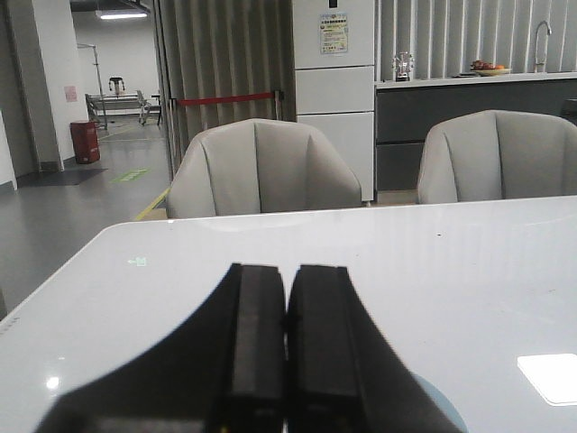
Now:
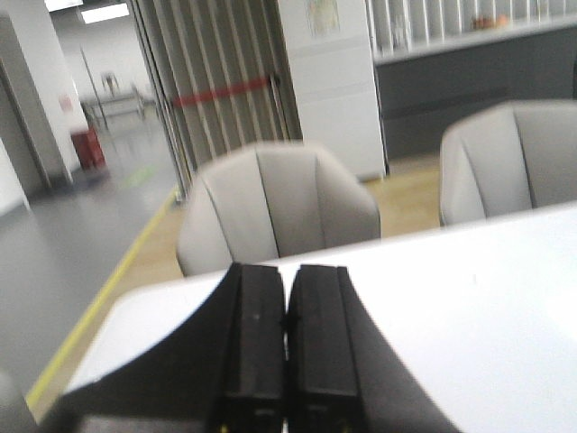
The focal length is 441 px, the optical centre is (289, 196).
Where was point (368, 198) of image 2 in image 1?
[353, 179]
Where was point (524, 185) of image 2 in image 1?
[498, 182]
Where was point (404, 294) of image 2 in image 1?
[375, 237]
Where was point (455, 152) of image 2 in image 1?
[438, 141]
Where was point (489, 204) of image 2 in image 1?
[464, 196]
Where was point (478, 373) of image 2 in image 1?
[431, 286]
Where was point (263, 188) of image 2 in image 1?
[256, 157]
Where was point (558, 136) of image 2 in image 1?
[534, 141]
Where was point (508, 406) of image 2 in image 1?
[454, 307]
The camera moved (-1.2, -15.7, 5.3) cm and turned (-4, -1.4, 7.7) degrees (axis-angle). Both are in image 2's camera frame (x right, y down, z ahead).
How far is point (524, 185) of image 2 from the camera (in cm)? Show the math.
Same point in image 1: (498, 182)
Lens distortion: small
With the camera's turn undone = (498, 182) rotated by (4, 1.4, -7.7) degrees = (507, 122)
Disparity in y = 122 - 185 = -63 px
Pixels from centre = 122 - 196 = -74 px
Depth = (focal length · move down - pixels from centre · move ahead) / disparity = (441 · (-15.7) - (-74) · 5.3) / (-63) = (-6923.7 - (-392.2)) / (-63) = -6531.5 / (-63) = 103.7 cm
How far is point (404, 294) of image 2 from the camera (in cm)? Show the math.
Same point in image 1: (375, 237)
Lens distortion: small
With the camera's turn undone = (375, 237) rotated by (4, 1.4, -7.7) degrees = (389, 194)
Disparity in y = 194 - 294 = -100 px
Pixels from centre = 194 - 196 = -2 px
Depth = (focal length · move down - pixels from centre · move ahead) / disparity = (441 · (-15.7) - (-2) · 5.3) / (-100) = (-6923.7 - (-10.6)) / (-100) = -6913.1 / (-100) = 69.1 cm
